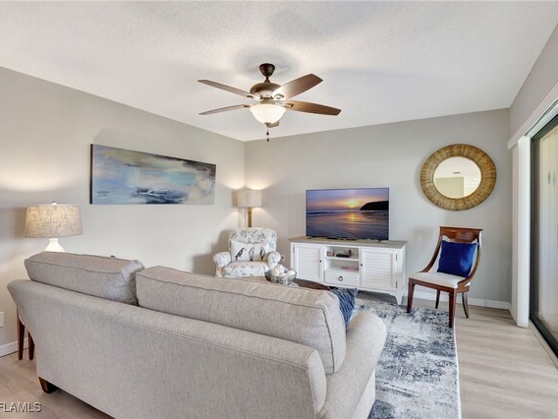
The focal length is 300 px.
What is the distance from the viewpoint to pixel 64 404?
6.17 ft

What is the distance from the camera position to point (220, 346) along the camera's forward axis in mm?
1064

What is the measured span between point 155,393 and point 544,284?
3.33 m

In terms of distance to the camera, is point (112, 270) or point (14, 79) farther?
point (14, 79)

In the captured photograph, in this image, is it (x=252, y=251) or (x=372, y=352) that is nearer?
(x=372, y=352)

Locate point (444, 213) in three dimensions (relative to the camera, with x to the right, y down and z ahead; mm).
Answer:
(2139, 59, 3755)

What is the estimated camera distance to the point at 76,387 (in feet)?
5.61

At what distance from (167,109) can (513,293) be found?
445cm

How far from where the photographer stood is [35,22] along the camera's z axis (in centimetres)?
194

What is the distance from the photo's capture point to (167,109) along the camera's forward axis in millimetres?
3589

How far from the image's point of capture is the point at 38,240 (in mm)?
2765

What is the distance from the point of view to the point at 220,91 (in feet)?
9.88

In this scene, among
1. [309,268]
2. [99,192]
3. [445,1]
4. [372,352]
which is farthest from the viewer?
[309,268]

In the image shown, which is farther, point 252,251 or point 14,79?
point 252,251

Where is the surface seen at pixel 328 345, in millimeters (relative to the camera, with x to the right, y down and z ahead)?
(177, 483, 1046)

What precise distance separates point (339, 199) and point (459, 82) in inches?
79.3

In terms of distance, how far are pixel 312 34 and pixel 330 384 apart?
2.04m

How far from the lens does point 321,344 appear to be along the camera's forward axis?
1.04 metres

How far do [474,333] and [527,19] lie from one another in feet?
8.48

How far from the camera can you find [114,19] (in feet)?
6.19

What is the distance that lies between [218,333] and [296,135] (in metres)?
4.09

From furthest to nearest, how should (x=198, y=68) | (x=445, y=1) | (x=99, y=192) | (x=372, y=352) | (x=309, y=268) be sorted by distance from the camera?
(x=309, y=268), (x=99, y=192), (x=198, y=68), (x=445, y=1), (x=372, y=352)

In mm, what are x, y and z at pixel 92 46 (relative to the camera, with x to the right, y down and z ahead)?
(-1352, -1183, 2202)
